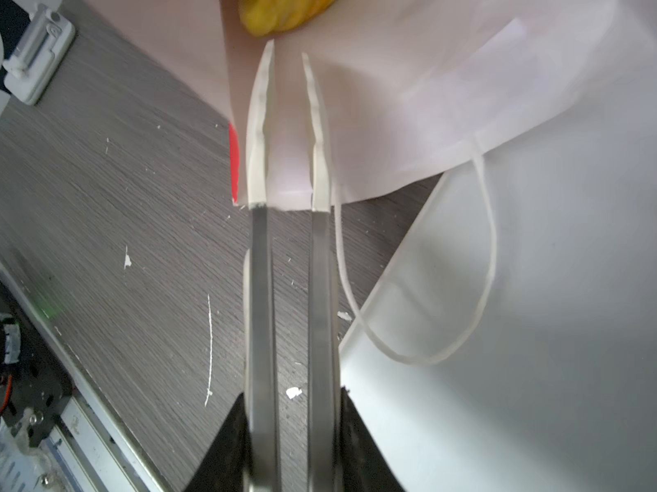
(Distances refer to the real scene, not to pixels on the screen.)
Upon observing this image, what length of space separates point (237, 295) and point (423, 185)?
0.15 metres

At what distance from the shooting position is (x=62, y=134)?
28.6 centimetres

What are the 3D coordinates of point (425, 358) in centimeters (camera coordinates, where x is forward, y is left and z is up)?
(17.6, -5.7, -6.5)

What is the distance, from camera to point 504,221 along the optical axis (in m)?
0.18

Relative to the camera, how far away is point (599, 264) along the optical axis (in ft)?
0.56

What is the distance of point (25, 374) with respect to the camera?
226 mm

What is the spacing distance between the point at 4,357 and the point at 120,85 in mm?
282

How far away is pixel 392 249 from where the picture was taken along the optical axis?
0.19 metres

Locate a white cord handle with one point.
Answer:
(493, 255)

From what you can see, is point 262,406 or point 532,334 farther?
point 532,334

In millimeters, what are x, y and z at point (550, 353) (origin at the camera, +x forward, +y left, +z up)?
(167, -119, -55)

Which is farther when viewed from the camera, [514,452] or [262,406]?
[514,452]

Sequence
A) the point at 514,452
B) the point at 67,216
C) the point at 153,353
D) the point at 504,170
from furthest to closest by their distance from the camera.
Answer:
the point at 67,216 → the point at 153,353 → the point at 504,170 → the point at 514,452

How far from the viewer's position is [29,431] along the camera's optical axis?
213 millimetres

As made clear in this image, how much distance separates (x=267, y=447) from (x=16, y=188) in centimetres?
44.1

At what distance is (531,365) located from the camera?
167 millimetres

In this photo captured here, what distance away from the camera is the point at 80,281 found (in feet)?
0.81

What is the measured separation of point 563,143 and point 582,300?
0.279 feet
